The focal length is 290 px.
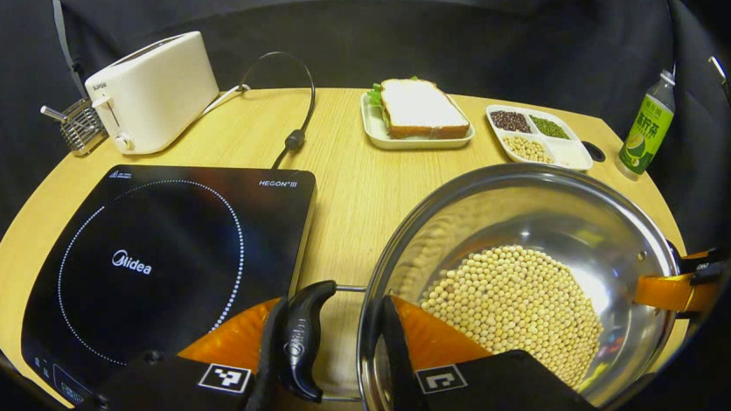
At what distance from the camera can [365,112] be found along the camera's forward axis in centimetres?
35.9

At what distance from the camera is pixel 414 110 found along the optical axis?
1.037 ft

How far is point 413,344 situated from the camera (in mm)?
97

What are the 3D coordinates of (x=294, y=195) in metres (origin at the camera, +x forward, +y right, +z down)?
(0.213, -0.055, -0.008)

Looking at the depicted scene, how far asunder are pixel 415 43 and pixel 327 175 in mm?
362

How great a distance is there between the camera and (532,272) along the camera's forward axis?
20.0cm

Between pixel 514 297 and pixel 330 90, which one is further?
pixel 330 90

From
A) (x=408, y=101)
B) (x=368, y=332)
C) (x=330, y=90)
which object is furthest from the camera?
(x=330, y=90)

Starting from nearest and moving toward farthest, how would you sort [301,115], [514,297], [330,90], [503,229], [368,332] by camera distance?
[368,332] < [514,297] < [503,229] < [301,115] < [330,90]

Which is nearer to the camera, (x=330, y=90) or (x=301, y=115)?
(x=301, y=115)

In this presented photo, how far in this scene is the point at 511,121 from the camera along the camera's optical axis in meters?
0.348

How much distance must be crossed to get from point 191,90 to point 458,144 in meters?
0.403

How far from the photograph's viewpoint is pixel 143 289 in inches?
5.53

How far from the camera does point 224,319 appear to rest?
0.139 metres

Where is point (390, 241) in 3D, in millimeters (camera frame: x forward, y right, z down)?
(161, 15, 24)

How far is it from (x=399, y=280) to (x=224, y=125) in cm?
35.6

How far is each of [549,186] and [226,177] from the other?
28.2 cm

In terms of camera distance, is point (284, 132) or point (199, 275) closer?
point (199, 275)

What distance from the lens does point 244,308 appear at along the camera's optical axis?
147mm

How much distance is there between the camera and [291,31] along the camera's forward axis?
412 millimetres

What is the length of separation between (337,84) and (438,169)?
0.332 meters

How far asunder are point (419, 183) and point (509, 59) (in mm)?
418

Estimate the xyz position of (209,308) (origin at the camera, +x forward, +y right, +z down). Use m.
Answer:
(0.143, -0.094, 0.075)
